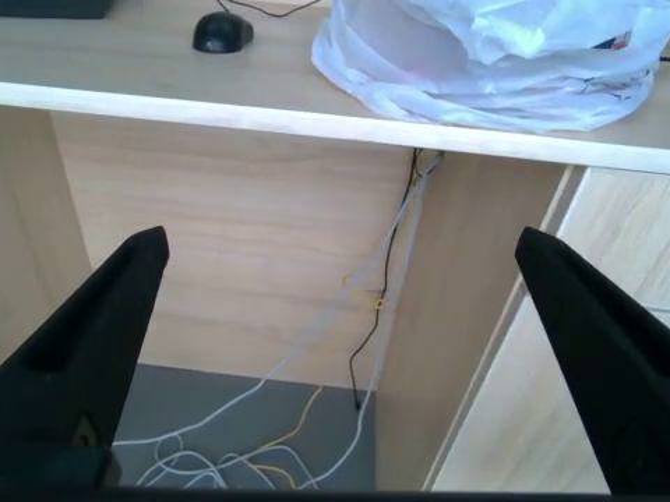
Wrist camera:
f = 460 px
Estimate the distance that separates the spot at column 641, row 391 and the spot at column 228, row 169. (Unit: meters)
roughly 0.850 meters
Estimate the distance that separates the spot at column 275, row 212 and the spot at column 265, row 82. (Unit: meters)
roughly 0.539 meters
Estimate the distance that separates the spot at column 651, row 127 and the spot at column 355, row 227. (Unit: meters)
roughly 0.599 meters
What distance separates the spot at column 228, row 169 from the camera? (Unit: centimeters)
roughly 86.9 centimeters
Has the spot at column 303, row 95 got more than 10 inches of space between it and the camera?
yes
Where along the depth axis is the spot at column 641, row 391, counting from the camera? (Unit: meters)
roughly 0.082 meters
